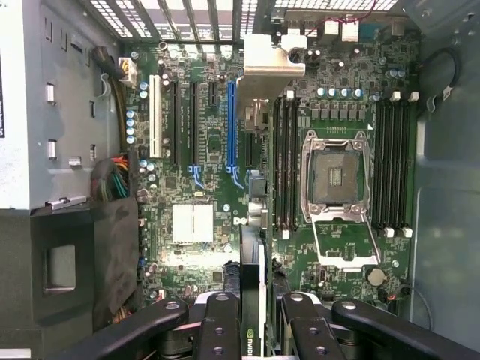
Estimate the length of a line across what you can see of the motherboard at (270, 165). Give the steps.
Real size ~ 30.4 cm
Edge pixels: (139, 166), (413, 165)
Size in the image = sqrt((413 - 139)**2 + (166 - 165)**2) = 274 px
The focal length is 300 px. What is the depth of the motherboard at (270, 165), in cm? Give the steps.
Distance from the camera = focal length * real size / size in the image = 300 * 30.4 / 274 = 33.3 cm
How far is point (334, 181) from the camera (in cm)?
32.8
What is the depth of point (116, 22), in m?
0.27
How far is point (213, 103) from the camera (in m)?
0.32
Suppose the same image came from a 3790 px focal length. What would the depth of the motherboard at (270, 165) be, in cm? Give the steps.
Distance from the camera = focal length * real size / size in the image = 3790 * 30.4 / 274 = 420.5 cm
